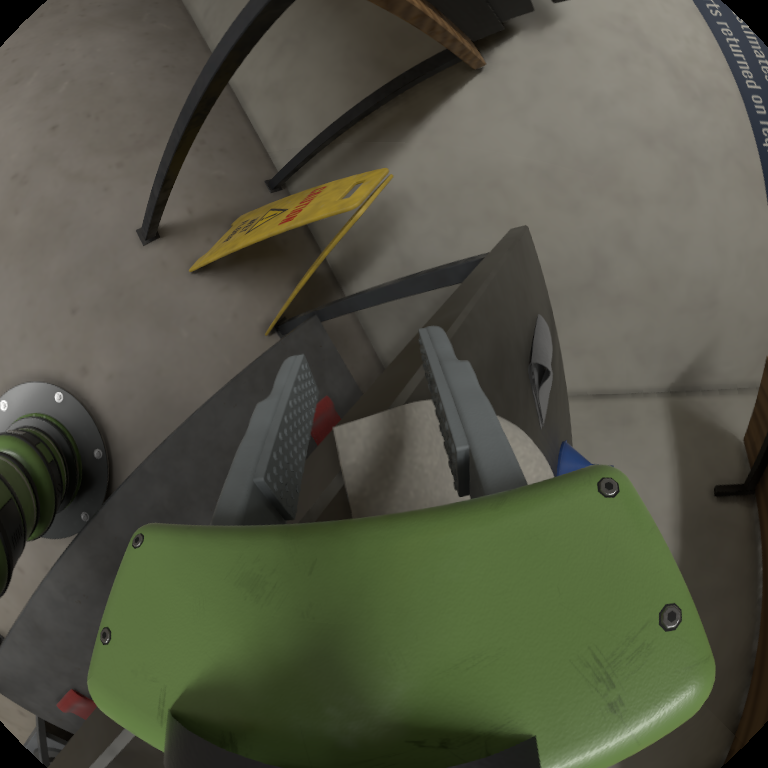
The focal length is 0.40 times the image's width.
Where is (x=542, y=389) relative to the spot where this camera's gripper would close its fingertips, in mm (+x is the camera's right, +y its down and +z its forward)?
(246, 23, 274)

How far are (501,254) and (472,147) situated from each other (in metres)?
0.574

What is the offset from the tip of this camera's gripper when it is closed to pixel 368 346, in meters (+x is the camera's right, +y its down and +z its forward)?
(-0.061, -0.154, 1.237)

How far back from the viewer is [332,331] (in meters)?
1.231

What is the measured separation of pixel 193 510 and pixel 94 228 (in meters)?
0.859

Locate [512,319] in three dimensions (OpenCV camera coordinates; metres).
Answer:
(0.155, -0.078, 0.345)

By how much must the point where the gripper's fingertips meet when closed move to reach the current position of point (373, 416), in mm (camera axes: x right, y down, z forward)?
(3, 32, 15)

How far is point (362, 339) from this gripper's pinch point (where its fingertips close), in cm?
122.8

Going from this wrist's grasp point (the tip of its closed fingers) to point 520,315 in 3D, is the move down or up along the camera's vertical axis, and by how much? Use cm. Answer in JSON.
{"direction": "up", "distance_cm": 7.5}

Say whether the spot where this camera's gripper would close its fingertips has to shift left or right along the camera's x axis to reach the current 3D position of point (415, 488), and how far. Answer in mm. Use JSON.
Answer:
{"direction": "right", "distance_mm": 26}

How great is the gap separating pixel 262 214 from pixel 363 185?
0.378m

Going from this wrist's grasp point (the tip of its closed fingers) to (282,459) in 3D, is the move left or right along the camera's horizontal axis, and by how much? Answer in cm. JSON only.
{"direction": "left", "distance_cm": 2.3}

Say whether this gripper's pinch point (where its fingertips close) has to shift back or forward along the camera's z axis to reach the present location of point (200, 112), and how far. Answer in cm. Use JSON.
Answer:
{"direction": "forward", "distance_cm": 16.7}

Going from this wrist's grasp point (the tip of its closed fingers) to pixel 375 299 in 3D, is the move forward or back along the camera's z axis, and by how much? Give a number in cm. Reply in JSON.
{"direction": "forward", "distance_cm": 58.3}

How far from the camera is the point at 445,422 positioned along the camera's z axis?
0.267 feet

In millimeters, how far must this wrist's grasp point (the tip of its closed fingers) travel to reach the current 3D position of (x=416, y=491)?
80

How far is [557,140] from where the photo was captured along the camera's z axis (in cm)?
52.3

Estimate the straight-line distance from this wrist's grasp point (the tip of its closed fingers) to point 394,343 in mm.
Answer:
1184

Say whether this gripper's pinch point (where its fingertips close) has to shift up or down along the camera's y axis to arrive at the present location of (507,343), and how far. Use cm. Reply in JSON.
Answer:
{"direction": "up", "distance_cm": 3.0}

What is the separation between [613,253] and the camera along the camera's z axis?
0.629m
